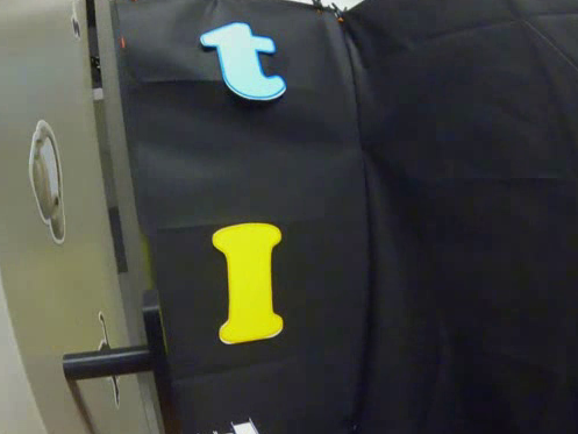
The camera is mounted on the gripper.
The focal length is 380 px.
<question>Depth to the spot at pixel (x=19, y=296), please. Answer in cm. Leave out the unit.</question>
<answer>6.8</answer>
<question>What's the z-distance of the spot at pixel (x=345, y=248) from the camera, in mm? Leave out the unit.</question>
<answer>972</answer>
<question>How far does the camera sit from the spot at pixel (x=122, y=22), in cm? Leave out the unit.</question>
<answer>80.0</answer>
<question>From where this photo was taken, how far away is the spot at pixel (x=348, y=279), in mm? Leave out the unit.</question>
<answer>970</answer>
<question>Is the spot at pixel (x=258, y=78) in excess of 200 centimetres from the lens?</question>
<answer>No.</answer>
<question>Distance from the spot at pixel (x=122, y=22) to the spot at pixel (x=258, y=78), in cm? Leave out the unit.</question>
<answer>39.7</answer>
